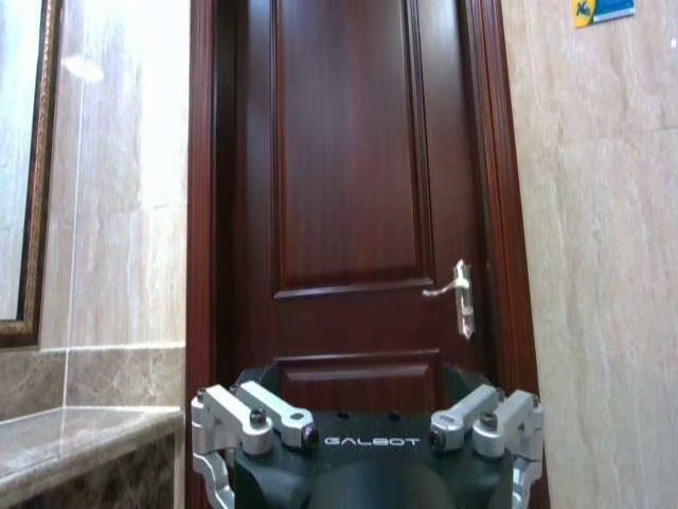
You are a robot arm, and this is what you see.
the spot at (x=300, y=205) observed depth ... 101.5cm
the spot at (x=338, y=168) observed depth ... 100.4cm
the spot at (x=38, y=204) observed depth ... 88.0cm
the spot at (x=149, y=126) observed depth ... 99.4cm
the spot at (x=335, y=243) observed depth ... 98.1cm
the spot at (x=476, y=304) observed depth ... 87.6cm
